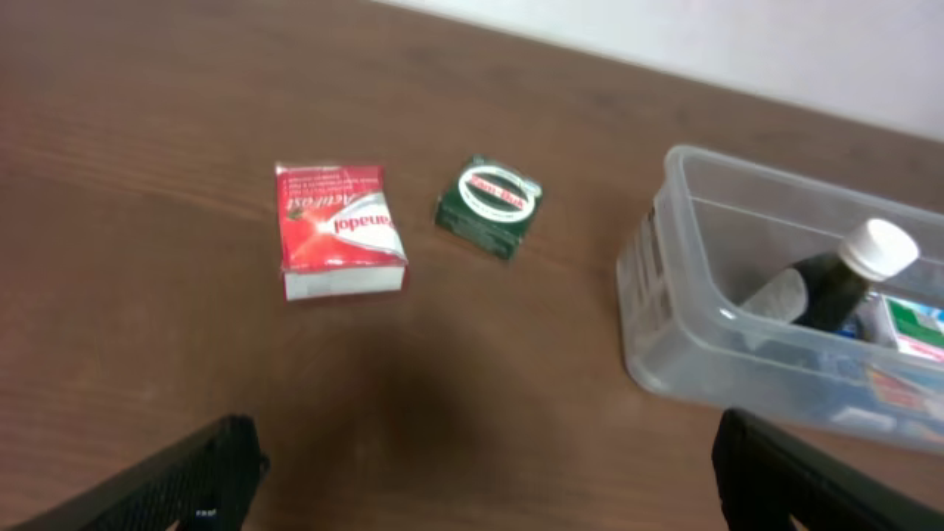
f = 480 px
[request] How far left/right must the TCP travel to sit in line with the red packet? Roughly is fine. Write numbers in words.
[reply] seven centimetres to the left
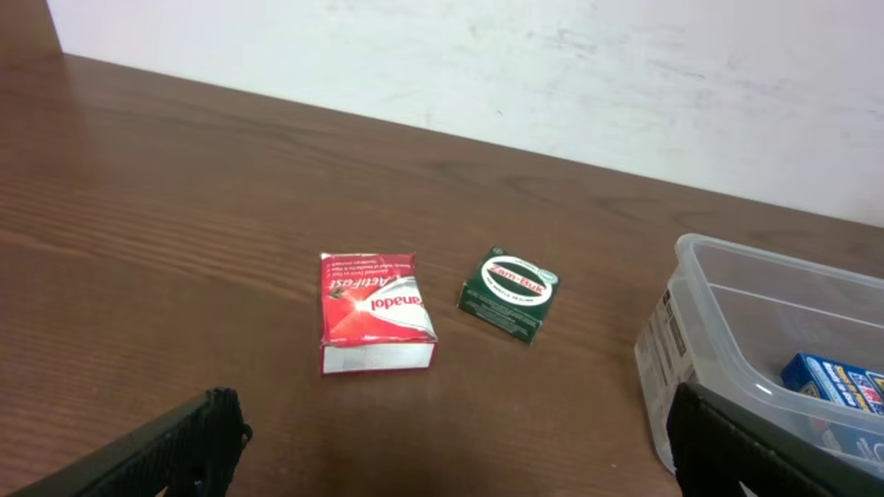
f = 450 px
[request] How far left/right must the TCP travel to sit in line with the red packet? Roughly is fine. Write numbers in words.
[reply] four centimetres to the left
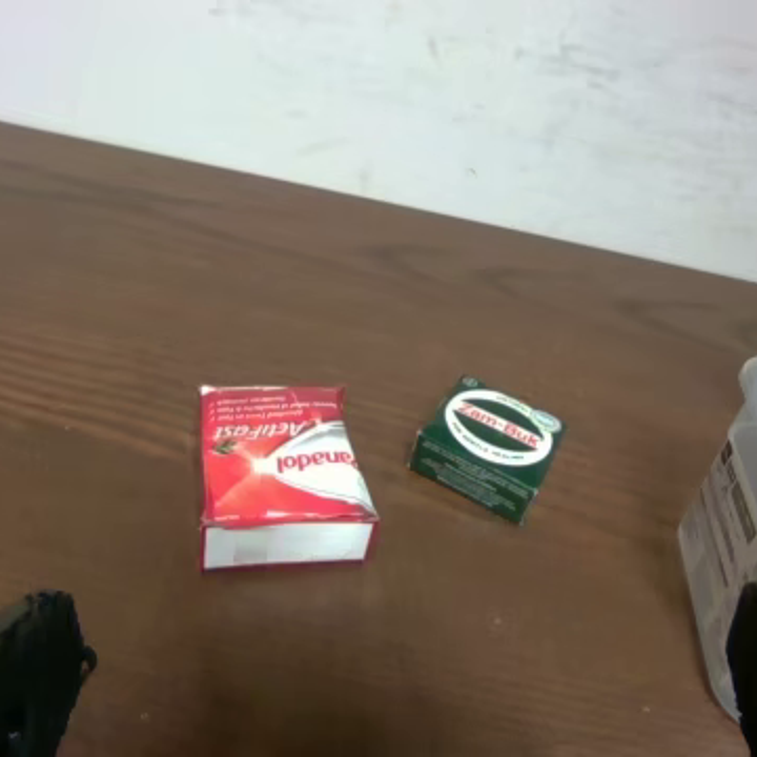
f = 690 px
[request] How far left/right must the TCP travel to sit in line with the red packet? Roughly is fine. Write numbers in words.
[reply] four centimetres to the left
